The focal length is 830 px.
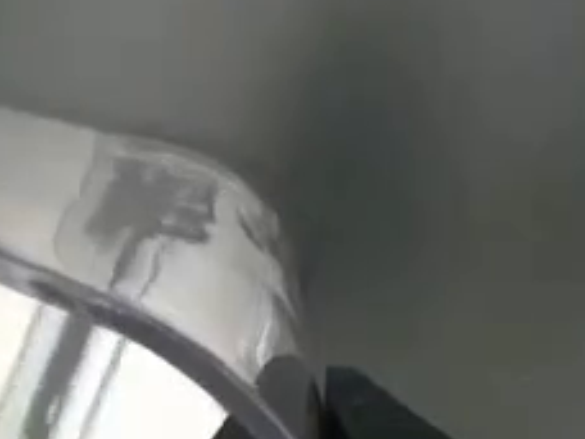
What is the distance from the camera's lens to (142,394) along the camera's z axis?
17.0 cm

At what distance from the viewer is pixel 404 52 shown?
0.159 meters

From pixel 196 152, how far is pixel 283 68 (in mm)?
24

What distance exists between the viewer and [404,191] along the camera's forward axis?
164 millimetres

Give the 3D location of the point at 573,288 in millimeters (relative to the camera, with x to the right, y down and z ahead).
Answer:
(55, 14, 166)

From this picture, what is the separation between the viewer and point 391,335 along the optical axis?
0.169 m

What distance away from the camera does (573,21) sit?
0.157 m

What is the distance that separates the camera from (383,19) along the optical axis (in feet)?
0.518

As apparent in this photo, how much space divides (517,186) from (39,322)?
99 mm

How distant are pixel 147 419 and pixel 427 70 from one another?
0.294 ft

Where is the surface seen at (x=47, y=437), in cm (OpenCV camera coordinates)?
(-5.2, 4.6, 17.2)

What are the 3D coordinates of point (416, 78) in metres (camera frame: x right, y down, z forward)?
(0.023, -0.026, 0.160)

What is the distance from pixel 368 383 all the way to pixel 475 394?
82 mm

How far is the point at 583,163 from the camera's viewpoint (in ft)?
0.530

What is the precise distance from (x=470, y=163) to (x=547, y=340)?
0.039 metres

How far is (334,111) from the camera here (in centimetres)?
16.1

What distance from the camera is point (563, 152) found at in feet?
0.529
